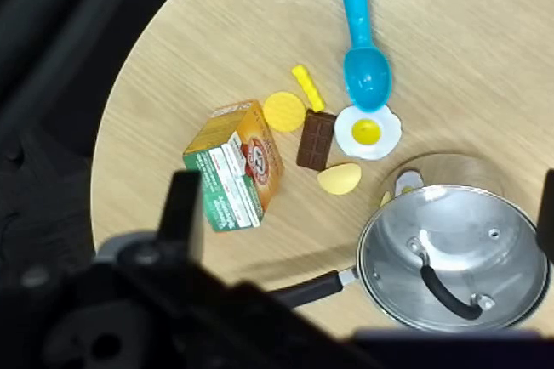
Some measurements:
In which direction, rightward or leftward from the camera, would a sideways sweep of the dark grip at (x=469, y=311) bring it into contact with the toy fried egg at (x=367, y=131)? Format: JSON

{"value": "leftward"}

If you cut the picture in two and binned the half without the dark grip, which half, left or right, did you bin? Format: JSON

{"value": "left"}

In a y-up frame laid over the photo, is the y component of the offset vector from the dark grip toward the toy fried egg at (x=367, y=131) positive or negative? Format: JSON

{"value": "positive"}

